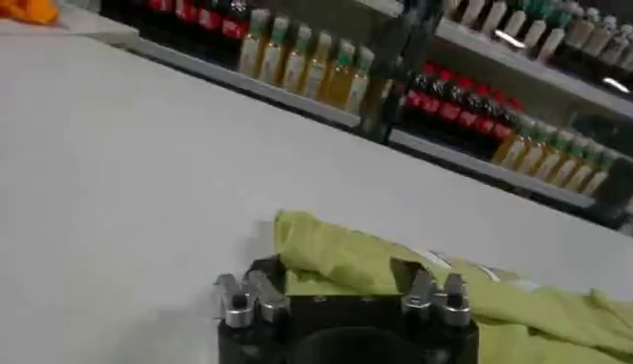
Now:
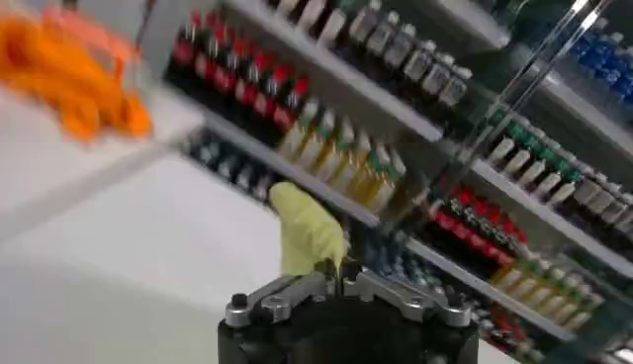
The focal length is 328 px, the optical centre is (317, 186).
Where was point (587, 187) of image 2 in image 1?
[580, 28]
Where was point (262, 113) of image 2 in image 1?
[208, 27]
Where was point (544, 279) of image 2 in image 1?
[551, 145]
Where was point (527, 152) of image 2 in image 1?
[503, 4]
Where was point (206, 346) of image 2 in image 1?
[89, 134]
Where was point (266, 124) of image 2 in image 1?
[217, 41]
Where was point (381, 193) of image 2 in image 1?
[354, 88]
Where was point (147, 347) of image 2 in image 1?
[3, 124]
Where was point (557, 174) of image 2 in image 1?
[542, 21]
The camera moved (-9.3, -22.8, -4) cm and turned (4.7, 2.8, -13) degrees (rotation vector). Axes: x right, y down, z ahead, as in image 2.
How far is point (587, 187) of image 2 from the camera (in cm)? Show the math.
In image 1: (580, 28)
Lens distortion: small
Corrected for the turn = (580, 28) rotated by (-4.7, -2.8, 13) degrees = (572, 121)
Disparity in y = 121 - 187 = -66 px
Pixels from centre = 121 - 186 = -65 px
Depth = (focal length * move down - pixels from centre * move ahead) / disparity = (328 * (-22.8) - (-65) * (-4)) / (-66) = (-7478.4 - 260) / (-66) = -7738.4 / (-66) = 117.2 cm
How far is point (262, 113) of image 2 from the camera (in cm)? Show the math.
In image 1: (208, 27)
Lens distortion: small
Corrected for the turn = (208, 27) rotated by (-4.7, -2.8, 13) degrees = (230, 35)
Disparity in y = 35 - 113 = -78 px
Pixels from centre = 35 - 186 = -151 px
Depth = (focal length * move down - pixels from centre * move ahead) / disparity = (328 * (-22.8) - (-151) * (-4)) / (-78) = (-7478.4 - 604) / (-78) = -8082.4 / (-78) = 103.6 cm
